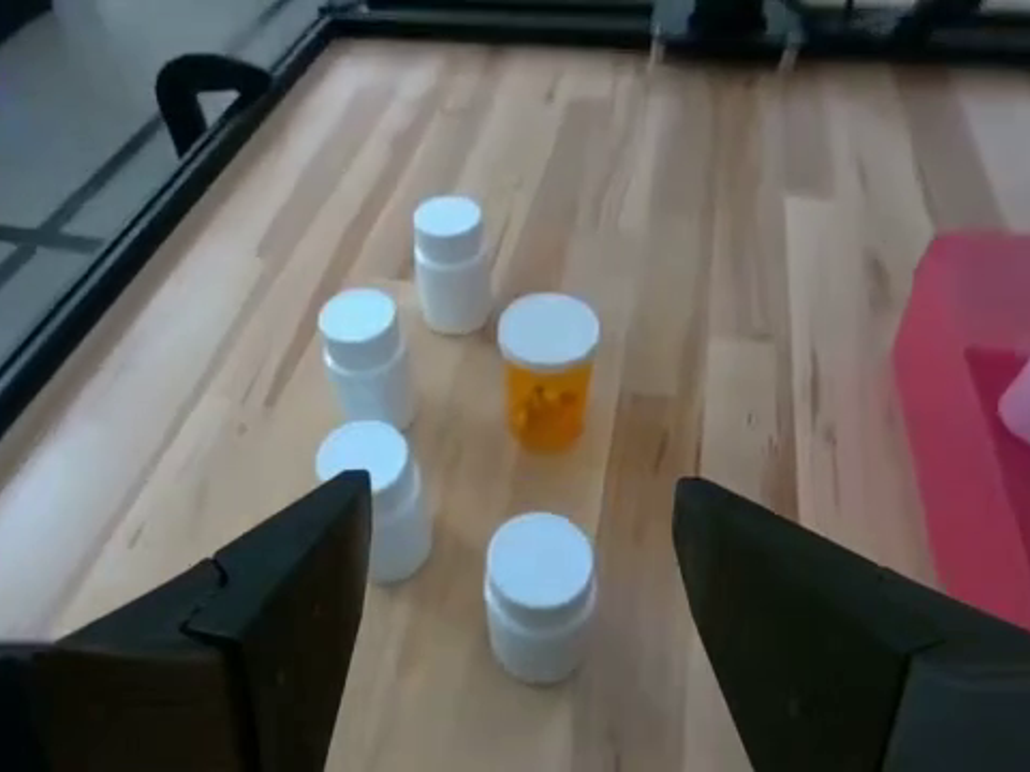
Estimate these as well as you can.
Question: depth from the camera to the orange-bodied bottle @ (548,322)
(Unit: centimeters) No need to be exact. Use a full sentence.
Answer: Looking through the camera, the orange-bodied bottle @ (548,322) is about 31 cm away.

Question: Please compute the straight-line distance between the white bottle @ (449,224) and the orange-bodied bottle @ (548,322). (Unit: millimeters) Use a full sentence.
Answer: The white bottle @ (449,224) and the orange-bodied bottle @ (548,322) sit about 84 mm from each other.

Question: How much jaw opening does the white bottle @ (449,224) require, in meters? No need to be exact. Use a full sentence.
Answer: The breadth of the white bottle @ (449,224) is about 0.04 m.

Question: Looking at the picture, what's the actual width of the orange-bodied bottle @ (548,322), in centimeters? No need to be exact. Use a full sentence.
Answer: The orange-bodied bottle @ (548,322) measures 4 cm across.

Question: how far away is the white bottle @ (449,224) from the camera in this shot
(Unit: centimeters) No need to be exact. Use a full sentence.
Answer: The white bottle @ (449,224) lies at roughly 35 cm from the camera.

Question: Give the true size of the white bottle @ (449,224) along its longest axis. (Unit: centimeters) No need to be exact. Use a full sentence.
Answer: The span of the white bottle @ (449,224) along its longest direction is 8 cm.

